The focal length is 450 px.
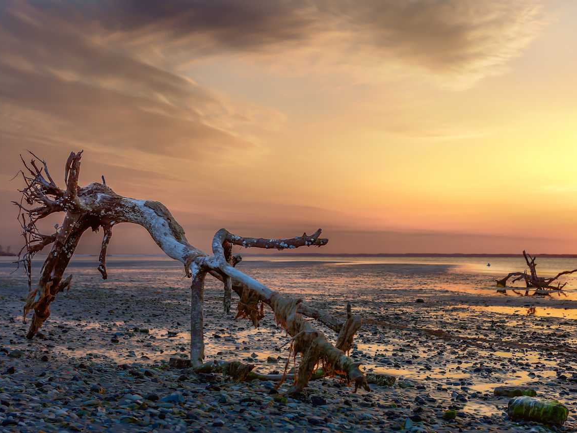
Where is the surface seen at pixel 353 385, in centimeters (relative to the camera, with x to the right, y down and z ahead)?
(134, 348, 917)

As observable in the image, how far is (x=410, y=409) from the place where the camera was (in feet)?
24.8

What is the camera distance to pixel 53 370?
8.76 metres

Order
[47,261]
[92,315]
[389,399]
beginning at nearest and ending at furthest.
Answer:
[389,399] < [47,261] < [92,315]

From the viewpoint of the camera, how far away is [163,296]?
88.1 feet

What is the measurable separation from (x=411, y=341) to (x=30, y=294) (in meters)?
11.2

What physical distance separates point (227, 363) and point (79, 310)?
1229 cm

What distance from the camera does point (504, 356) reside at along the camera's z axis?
12.3 m

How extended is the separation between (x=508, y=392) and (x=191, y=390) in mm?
6027

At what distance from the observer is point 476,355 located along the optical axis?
40.3 feet

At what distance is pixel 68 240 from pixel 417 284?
3275 cm

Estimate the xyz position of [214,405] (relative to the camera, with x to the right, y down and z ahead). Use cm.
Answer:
(-115, 296, 702)

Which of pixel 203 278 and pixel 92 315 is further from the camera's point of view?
pixel 92 315

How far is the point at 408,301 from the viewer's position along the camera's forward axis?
26060 millimetres

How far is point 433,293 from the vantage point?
103ft

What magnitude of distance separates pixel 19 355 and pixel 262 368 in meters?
5.29

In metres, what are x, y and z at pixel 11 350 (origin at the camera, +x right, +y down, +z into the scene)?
(-6.29, 3.05, 10.24)

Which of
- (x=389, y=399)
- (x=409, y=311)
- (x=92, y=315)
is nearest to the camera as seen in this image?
(x=389, y=399)

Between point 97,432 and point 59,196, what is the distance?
7.57 m

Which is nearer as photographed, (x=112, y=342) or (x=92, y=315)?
(x=112, y=342)

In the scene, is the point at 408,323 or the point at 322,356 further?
the point at 408,323

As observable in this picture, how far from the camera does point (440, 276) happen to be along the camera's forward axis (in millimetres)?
53489

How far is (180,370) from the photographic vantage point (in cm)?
947
